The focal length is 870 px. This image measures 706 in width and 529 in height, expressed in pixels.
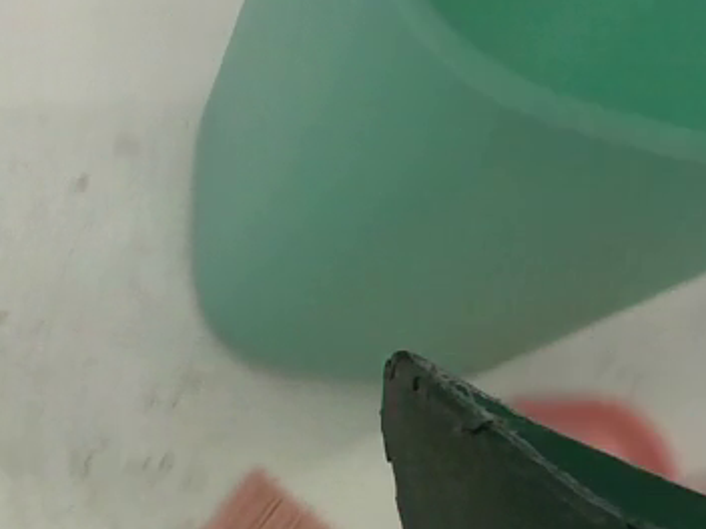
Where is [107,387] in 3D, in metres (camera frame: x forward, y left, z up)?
(0.421, 0.122, -0.062)

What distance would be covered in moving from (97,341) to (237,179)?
11.8cm

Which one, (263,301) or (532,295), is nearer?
(532,295)

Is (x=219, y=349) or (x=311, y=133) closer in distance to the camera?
(x=311, y=133)

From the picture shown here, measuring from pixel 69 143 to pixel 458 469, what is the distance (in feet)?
1.325

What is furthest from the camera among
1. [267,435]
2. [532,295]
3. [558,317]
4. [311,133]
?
[267,435]

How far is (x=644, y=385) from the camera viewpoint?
557 millimetres

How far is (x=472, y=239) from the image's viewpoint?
0.312 meters

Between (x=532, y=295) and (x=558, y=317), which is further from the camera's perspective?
(x=558, y=317)

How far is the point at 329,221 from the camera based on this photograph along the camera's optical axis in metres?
0.335

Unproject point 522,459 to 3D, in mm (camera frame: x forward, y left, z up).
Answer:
(99, -17, -21)

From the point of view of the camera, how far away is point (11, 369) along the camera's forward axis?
0.403m

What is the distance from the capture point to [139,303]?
0.447 meters

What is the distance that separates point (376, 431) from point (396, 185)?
20.9 cm

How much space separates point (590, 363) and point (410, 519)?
429 millimetres

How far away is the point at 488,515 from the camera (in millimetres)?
106

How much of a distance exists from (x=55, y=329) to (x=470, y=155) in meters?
0.246

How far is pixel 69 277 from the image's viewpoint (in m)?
0.436

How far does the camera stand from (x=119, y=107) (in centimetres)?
49.2

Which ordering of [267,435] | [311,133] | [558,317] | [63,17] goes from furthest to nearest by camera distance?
1. [63,17]
2. [267,435]
3. [558,317]
4. [311,133]

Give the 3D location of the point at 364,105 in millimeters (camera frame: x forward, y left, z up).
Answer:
(281, -2, 50)

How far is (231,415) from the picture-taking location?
443mm

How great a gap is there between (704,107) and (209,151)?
0.734ft
